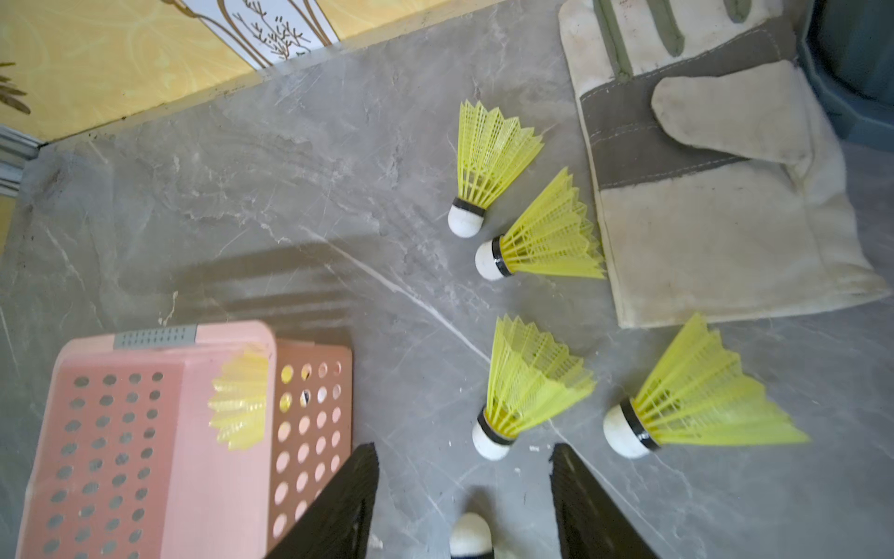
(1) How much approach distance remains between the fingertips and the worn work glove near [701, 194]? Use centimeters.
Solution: Around 14.2 centimeters.
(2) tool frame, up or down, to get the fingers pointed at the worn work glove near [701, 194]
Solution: Up.
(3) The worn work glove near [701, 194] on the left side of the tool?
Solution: No.
